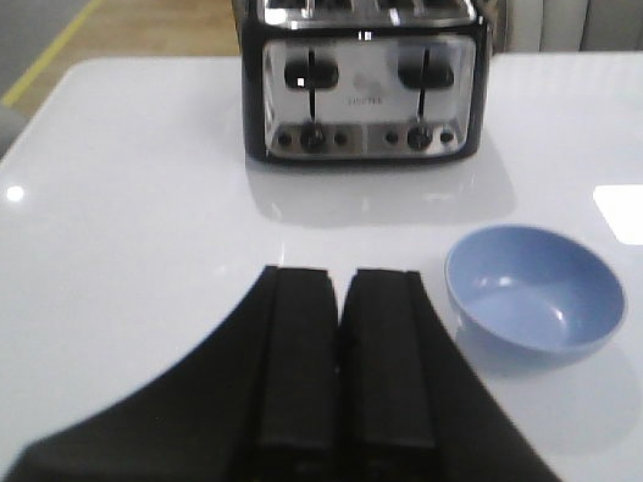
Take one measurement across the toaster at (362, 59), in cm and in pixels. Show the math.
Physical size ~ 25.0 cm
Endpoints: (242, 61), (490, 58)
Size in pixels = sqrt((490 - 242)**2 + (61 - 58)**2) = 248 px
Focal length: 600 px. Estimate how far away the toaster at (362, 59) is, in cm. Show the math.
Distance = focal length * physical size / size in pixels = 600 * 25.0 / 248 = 60.5 cm
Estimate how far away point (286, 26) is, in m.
0.578
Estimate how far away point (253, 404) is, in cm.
7.4
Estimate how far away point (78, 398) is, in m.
0.441
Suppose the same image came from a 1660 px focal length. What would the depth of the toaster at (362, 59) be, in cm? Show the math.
Distance = focal length * physical size / size in pixels = 1660 * 25.0 / 248 = 167.3 cm
